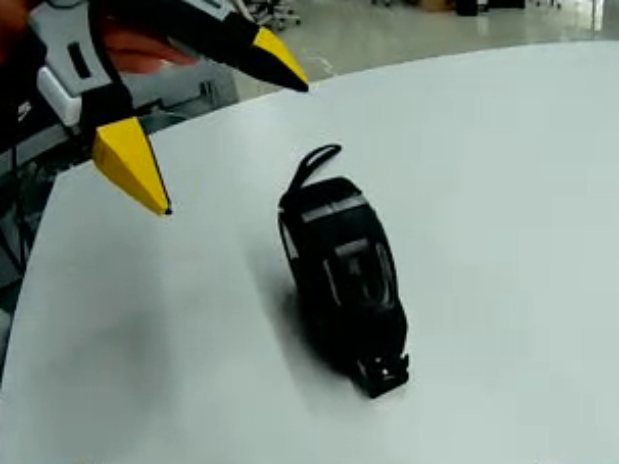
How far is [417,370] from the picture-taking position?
22.2 cm

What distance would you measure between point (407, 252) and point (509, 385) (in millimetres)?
120

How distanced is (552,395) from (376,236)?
12.8 centimetres

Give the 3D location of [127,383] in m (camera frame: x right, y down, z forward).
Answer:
(-0.114, 0.093, 0.243)

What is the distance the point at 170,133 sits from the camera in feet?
1.76

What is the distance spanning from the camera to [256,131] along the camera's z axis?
491mm

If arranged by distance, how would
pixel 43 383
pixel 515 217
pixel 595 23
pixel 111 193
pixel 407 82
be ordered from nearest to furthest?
pixel 43 383 → pixel 515 217 → pixel 111 193 → pixel 407 82 → pixel 595 23

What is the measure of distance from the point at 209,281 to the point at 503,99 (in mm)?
407

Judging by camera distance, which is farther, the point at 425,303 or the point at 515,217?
the point at 515,217

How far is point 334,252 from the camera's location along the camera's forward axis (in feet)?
0.66

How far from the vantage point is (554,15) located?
3.91 metres

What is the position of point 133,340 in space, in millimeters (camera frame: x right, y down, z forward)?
(-120, 72, 271)

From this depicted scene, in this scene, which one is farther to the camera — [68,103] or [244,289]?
[244,289]

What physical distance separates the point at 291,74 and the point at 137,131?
0.321ft

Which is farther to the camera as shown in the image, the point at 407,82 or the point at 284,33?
the point at 284,33

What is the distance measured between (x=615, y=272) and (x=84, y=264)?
425 mm

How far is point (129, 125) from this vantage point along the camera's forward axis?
0.19 meters

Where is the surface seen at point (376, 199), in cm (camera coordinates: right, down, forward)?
(5.5, -2.7, 35.0)

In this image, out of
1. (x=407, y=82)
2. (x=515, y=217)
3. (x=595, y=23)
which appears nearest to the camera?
(x=515, y=217)

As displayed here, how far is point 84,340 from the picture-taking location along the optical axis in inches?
10.92

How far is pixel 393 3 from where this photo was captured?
15.714ft

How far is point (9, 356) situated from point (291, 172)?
11.72 inches

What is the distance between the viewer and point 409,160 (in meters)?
0.39
